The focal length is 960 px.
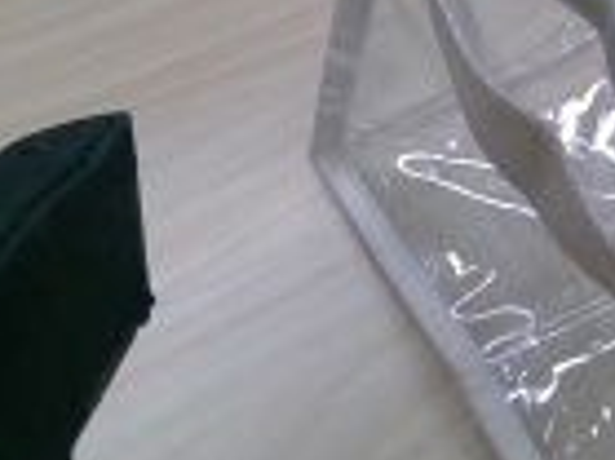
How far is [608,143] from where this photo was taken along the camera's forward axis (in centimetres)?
33.1

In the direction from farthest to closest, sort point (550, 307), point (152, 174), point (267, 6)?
point (267, 6), point (152, 174), point (550, 307)

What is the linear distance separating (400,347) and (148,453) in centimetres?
8.4

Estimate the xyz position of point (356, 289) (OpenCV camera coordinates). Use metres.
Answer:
(0.017, 0.019, 0.327)

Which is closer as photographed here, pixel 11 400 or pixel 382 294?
pixel 11 400

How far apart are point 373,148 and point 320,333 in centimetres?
7.0

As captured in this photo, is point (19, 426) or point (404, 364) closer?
point (19, 426)

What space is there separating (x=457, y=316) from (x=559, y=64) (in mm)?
105

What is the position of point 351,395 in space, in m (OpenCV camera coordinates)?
(0.015, 0.052, 0.314)

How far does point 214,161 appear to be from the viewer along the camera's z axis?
354mm

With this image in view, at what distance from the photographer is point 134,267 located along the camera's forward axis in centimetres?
9.8

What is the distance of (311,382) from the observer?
0.317m

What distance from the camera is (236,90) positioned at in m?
0.365

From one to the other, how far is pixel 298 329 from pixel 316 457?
4.1 centimetres

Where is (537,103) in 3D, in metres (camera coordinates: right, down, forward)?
(0.084, -0.046, 0.342)

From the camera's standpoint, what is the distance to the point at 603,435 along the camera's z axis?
296mm

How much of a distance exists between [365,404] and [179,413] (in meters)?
0.059

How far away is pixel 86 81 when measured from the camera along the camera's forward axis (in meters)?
0.377

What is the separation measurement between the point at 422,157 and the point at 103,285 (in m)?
0.260

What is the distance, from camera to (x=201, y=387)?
1.056 feet

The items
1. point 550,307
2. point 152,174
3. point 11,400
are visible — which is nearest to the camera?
point 11,400

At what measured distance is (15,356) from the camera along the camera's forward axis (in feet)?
0.254

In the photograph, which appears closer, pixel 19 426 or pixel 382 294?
pixel 19 426
